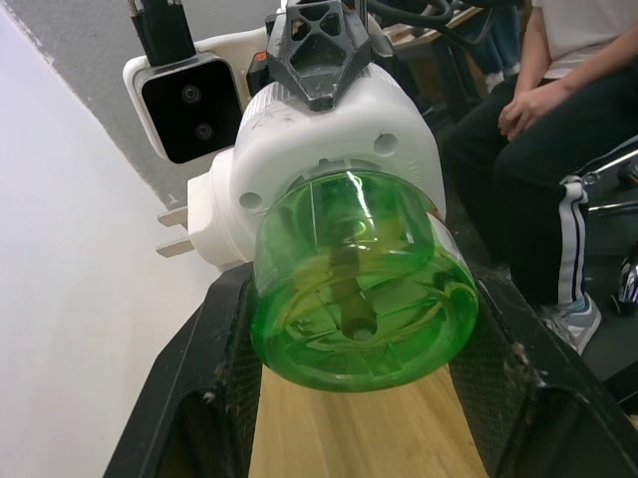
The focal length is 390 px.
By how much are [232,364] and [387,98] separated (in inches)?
2.61

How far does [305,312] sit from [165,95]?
5.42 inches

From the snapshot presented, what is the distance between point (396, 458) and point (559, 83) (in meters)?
0.94

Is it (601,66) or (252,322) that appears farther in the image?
(601,66)

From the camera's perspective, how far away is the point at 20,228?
0.34 m

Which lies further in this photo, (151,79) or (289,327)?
(151,79)

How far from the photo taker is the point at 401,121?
88 millimetres

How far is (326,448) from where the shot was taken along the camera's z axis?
32.1 cm

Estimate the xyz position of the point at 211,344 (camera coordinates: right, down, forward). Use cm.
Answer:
(-1.7, 1.8, 6.5)

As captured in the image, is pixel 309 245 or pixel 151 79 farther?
pixel 151 79

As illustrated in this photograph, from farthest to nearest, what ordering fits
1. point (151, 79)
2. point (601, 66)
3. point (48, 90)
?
1. point (601, 66)
2. point (48, 90)
3. point (151, 79)

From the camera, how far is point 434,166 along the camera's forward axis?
0.09 meters

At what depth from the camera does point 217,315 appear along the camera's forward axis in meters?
0.07

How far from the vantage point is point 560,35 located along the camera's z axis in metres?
0.92

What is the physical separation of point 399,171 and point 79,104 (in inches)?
27.80

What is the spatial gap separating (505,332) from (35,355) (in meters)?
0.32

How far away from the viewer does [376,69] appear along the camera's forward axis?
10.1 centimetres

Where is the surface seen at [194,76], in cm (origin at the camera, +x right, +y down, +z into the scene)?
(-5.2, -6.9, 16.6)

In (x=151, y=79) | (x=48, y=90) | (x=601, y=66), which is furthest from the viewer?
(x=601, y=66)

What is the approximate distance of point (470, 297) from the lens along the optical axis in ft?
0.22

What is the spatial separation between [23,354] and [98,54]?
1.750 ft

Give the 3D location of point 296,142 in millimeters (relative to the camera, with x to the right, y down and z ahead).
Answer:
(-5, -21, 89)

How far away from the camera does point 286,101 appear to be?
0.10m
